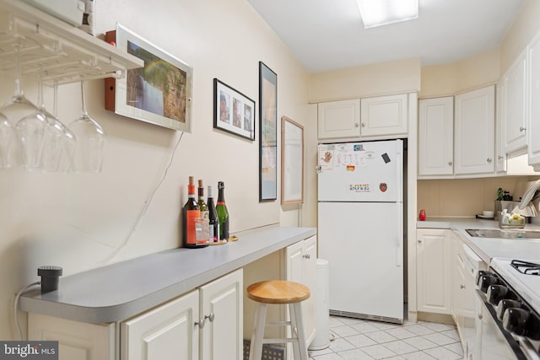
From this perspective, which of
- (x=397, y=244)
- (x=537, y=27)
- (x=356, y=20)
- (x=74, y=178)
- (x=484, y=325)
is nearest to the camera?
(x=74, y=178)

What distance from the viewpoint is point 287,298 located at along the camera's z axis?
167cm

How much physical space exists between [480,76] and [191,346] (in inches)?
136

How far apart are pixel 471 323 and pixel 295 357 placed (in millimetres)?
1058

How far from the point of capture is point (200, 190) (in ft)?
5.86

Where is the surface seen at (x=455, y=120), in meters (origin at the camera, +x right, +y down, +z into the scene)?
(1.79, -0.58, 3.41)

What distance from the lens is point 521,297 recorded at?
1.23 metres

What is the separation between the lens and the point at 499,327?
1.31 meters

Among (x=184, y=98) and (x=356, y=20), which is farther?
(x=356, y=20)

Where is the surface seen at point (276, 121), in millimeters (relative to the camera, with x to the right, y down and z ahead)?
(53, -485, 2930)

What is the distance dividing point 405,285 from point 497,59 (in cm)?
237

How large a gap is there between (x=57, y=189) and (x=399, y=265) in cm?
287

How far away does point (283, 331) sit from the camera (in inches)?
83.5

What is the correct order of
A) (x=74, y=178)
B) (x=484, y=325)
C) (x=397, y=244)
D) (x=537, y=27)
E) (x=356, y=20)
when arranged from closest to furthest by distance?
(x=74, y=178)
(x=484, y=325)
(x=537, y=27)
(x=356, y=20)
(x=397, y=244)

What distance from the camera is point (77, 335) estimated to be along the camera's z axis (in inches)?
35.3

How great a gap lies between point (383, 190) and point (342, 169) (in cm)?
42

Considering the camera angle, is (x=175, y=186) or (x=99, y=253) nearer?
(x=99, y=253)

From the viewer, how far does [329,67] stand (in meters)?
3.62

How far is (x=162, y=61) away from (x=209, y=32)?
1.85 feet

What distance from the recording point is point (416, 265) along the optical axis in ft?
10.8

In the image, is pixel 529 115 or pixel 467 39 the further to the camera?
pixel 467 39

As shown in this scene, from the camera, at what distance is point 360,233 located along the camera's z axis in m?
3.32

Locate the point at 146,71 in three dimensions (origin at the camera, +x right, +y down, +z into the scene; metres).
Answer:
(-0.52, -0.46, 1.48)
